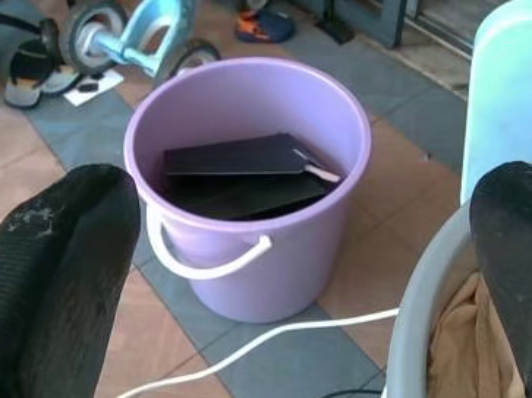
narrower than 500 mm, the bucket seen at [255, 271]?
yep
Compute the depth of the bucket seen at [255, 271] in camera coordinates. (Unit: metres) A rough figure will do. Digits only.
0.75
